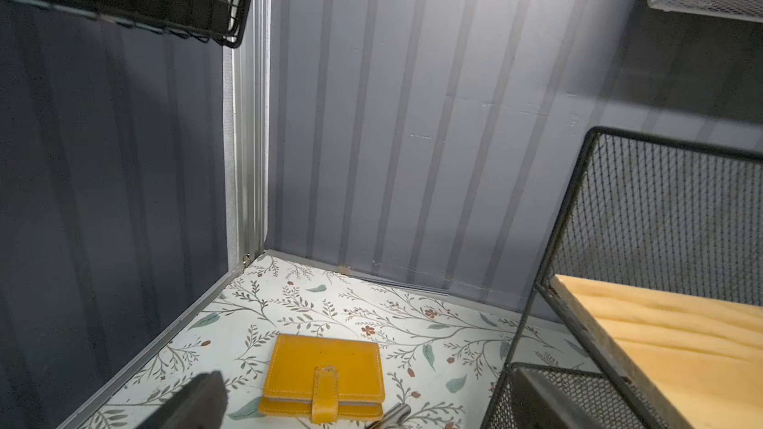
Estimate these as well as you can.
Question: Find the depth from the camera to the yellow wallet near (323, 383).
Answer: Somewhere near 10.5 in.

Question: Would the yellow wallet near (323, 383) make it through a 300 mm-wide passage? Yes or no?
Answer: yes

